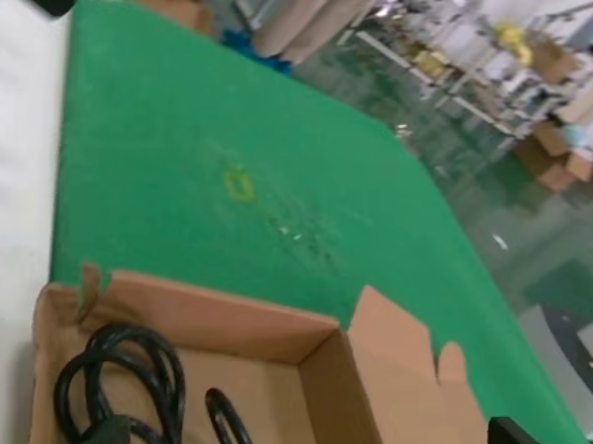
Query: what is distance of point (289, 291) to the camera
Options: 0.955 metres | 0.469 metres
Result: 0.469 metres
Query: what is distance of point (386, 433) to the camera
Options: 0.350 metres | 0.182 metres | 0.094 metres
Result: 0.350 metres
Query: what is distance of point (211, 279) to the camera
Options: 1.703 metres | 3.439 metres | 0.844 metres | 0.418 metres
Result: 0.418 metres
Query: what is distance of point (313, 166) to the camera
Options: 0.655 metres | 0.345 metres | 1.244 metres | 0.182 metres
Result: 0.655 metres
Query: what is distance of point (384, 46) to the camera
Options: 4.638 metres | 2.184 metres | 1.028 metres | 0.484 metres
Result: 4.638 metres
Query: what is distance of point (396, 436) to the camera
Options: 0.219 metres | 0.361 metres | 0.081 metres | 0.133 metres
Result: 0.361 metres
